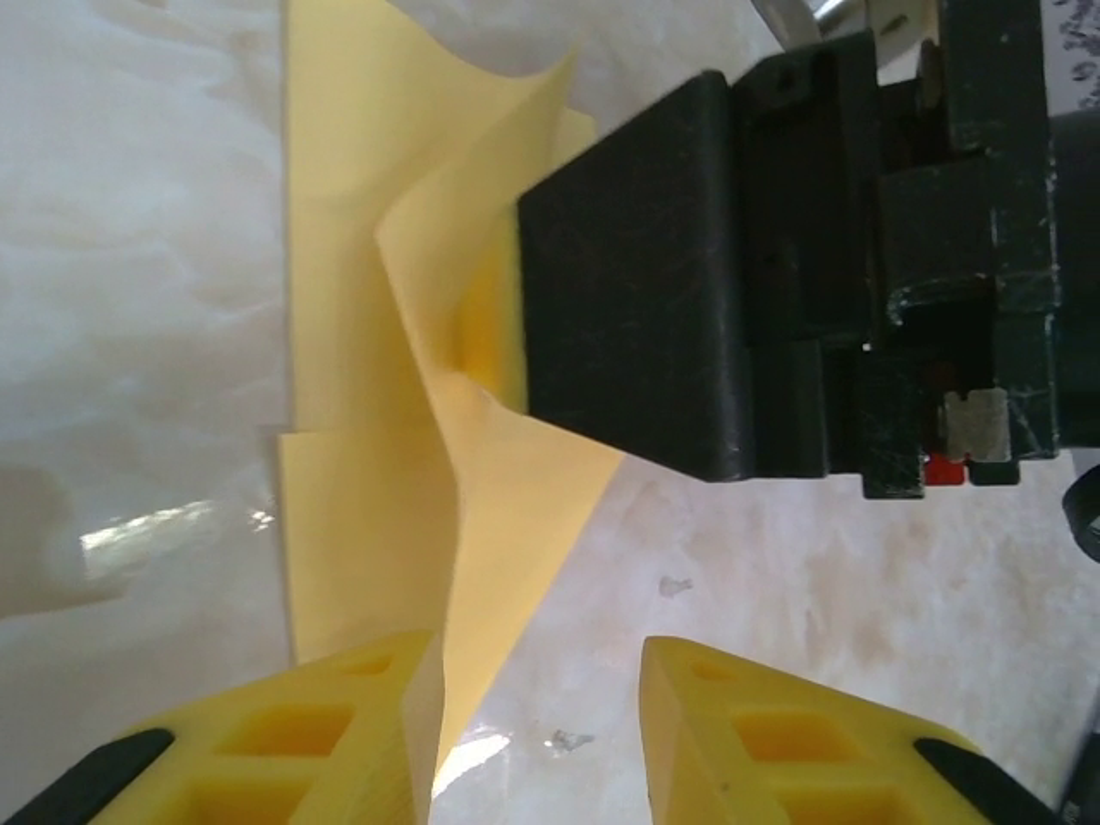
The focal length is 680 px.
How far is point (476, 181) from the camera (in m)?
0.172
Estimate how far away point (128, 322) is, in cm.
11.7
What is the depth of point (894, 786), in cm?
5.7
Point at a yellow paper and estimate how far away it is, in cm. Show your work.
Pixel: (437, 507)
Endpoints: (444, 752), (455, 59)
Size in the image = √((455 - 444)² + (752 - 59)²) = 693 px
True size ≈ 16.6 cm
Depth = focal length × true size / size in the image = 680 × 16.6 / 693 = 16.3 cm
